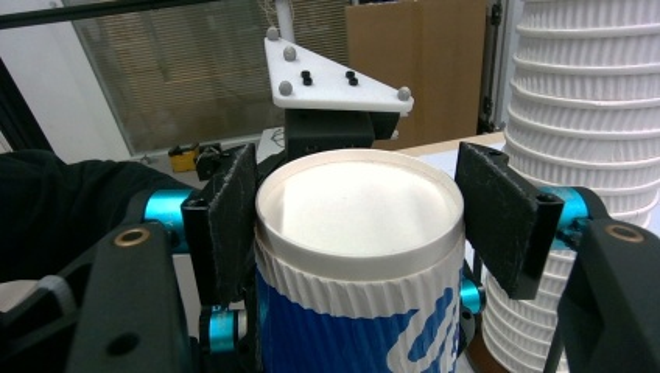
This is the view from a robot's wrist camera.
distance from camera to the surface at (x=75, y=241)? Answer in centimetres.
33.6
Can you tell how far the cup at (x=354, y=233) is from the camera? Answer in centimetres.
8.2
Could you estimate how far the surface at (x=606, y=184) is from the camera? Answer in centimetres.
16.3
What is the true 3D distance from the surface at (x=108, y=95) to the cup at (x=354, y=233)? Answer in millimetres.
2890
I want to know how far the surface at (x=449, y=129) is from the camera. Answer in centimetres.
204.8
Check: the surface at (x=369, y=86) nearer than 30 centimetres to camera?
yes
